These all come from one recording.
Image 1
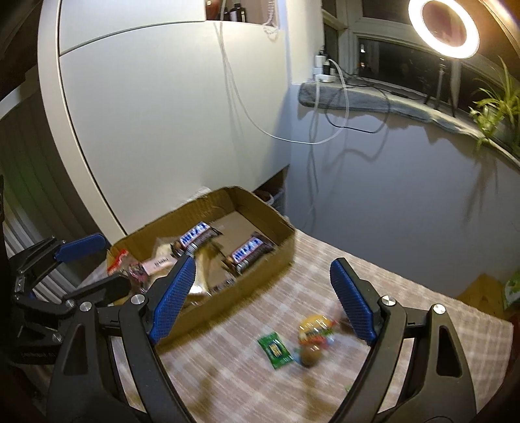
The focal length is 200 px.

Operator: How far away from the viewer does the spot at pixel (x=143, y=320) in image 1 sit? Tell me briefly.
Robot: 6.1 centimeters.
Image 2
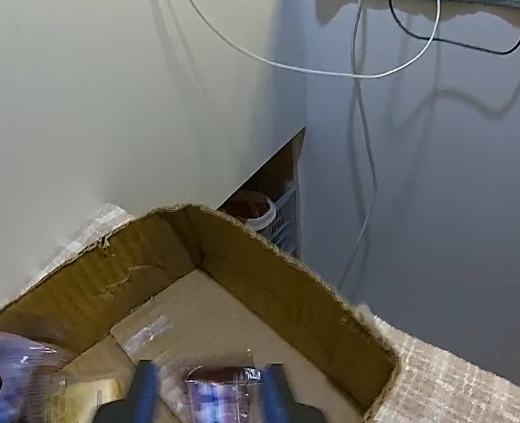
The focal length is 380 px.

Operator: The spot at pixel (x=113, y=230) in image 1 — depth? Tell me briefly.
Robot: Somewhere near 31.6 centimeters.
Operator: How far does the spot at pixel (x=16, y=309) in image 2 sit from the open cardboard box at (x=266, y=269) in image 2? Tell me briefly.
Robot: Around 14.6 centimeters.
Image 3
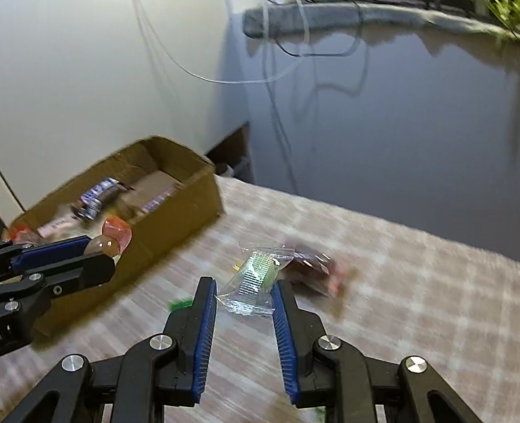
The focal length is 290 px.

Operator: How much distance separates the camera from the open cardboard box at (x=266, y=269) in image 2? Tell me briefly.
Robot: About 20.6 centimeters from the camera.
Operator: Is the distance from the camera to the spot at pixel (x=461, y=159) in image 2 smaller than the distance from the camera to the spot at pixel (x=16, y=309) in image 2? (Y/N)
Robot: N
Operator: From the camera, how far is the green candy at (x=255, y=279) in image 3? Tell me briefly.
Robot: It's about 13.0 centimeters away.
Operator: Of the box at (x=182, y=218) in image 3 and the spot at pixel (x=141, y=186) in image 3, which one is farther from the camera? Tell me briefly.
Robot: The spot at pixel (x=141, y=186) in image 3 lies farther out.
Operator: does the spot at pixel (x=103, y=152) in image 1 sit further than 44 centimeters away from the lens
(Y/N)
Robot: N
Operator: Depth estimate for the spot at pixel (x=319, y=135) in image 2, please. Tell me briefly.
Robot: It's about 67.5 centimeters away.
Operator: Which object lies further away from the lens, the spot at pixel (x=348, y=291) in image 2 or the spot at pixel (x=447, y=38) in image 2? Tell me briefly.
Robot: That's the spot at pixel (x=348, y=291) in image 2.
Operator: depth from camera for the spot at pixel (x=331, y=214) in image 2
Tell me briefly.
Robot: Its depth is about 76.7 centimeters.
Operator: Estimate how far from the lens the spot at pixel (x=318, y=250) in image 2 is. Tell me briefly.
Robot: Somewhere near 85.0 centimeters.
